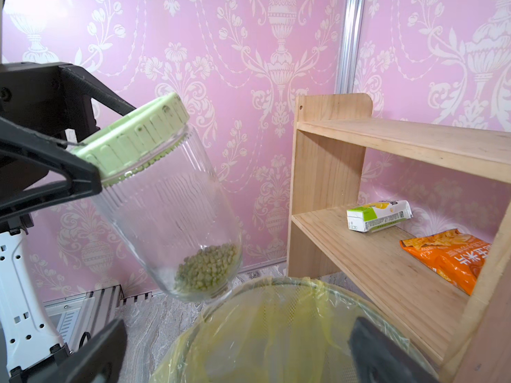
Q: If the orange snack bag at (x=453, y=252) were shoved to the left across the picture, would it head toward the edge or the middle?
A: the middle
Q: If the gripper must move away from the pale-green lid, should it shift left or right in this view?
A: right
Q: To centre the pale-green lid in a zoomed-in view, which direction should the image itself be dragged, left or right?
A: right
